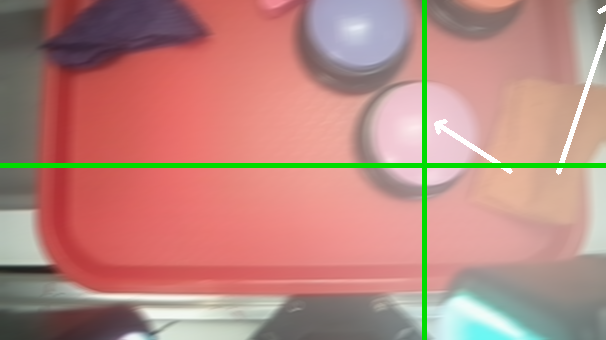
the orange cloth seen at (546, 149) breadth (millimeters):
68
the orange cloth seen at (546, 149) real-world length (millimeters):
105
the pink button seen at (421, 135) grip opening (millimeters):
74
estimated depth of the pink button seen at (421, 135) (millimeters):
255
